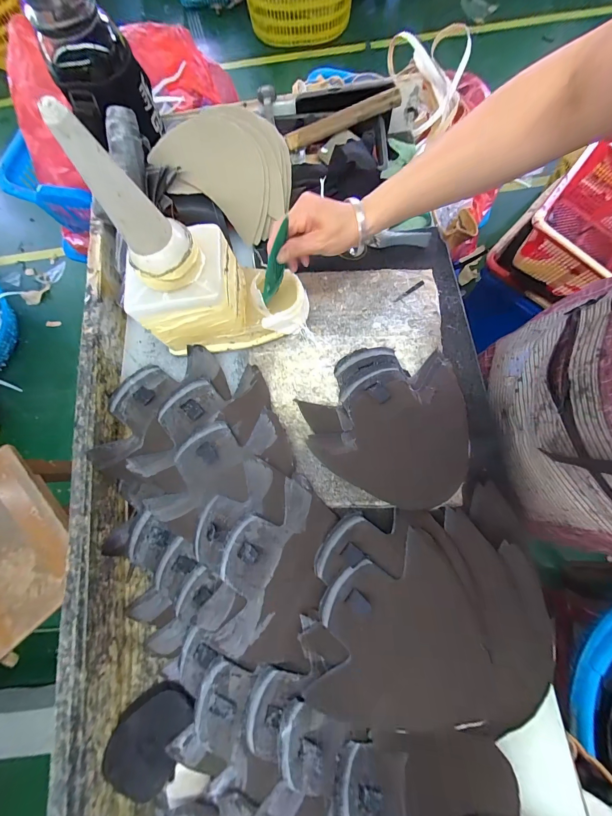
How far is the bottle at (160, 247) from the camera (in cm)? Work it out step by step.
Edges: (62, 104), (167, 345)
True size ≈ 28.4 cm
Size in the image = √((167 − 62)² + (345 − 104)²) = 263 px
Focal length ≈ 300 px
Distance = focal length × true size / size in the image = 300 × 28.4 / 263 = 32.4 cm
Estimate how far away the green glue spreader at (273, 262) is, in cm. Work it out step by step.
Edges: (286, 216), (267, 305)
True size ≈ 10.6 cm
Size in the image = √((286 − 267)² + (305 − 216)²) = 91 px
Distance = focal length × true size / size in the image = 300 × 10.6 / 91 = 34.9 cm
